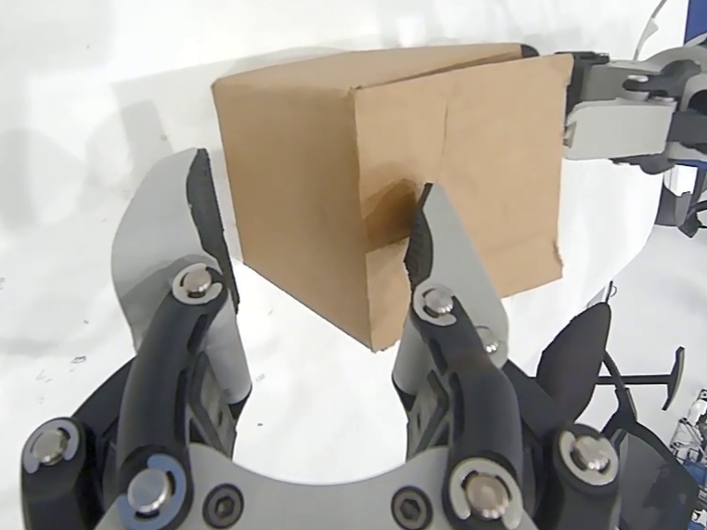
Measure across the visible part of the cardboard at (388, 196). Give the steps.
Real span ≈ 12.5 cm
Opposite edges: (237, 223), (559, 166)
Span in the image = √((559 − 237)² + (223 − 166)²) = 327 px
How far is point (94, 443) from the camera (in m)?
0.07
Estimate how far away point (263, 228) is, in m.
0.17
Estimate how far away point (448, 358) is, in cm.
8.0
